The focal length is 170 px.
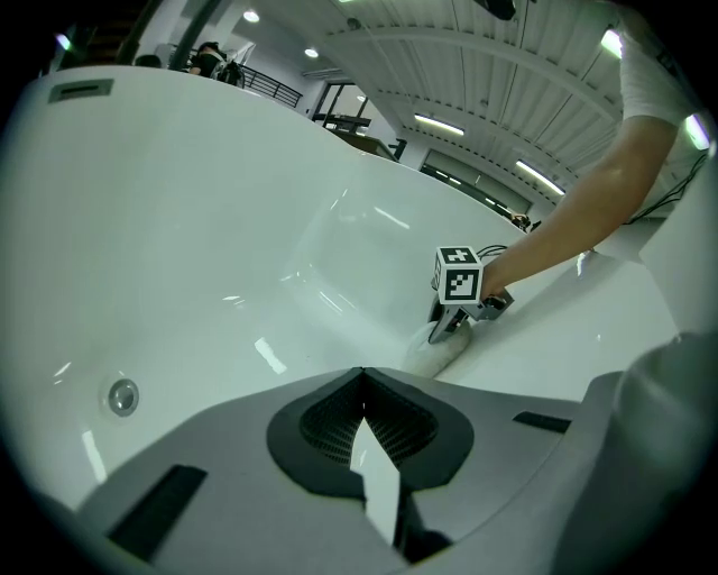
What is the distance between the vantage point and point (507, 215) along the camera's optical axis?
3.834 m

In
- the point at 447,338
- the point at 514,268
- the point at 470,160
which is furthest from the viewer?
the point at 470,160

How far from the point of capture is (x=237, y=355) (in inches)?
11.23

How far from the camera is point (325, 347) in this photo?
15.43 inches

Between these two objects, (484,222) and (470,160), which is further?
(470,160)

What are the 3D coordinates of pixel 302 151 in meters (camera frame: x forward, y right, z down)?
(0.354, -0.150, -0.353)

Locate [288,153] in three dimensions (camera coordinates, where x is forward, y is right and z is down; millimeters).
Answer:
(329, -174, -326)

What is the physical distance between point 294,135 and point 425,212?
15.85 inches

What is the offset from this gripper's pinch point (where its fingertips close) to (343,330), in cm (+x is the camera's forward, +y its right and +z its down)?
(34.2, -5.4, 6.4)

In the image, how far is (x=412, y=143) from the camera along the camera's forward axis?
4319mm

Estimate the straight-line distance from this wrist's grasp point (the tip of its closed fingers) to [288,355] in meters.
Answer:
0.297

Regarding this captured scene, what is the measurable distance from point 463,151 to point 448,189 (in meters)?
5.708

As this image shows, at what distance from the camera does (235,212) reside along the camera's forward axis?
0.973ft

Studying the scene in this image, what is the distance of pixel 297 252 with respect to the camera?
1.642 ft

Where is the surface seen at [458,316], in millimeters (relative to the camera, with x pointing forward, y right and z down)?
(281, 177, 52)

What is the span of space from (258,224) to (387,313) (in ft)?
1.373

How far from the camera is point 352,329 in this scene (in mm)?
464

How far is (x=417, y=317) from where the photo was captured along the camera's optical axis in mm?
464

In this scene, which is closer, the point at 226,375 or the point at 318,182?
the point at 226,375

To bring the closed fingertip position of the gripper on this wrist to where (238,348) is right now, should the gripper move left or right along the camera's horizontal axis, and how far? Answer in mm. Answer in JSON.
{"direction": "left", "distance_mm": 263}

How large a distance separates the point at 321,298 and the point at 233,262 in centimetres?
26.1

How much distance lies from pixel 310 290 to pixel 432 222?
1.361 feet

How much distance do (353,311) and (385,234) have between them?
0.250 meters

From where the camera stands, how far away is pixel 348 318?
48.6cm

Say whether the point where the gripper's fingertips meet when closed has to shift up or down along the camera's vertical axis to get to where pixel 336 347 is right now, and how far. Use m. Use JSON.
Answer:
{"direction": "down", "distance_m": 0.095}

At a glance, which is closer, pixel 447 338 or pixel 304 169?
pixel 447 338

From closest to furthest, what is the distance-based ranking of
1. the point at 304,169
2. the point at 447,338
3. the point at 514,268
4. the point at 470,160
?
the point at 514,268
the point at 447,338
the point at 304,169
the point at 470,160
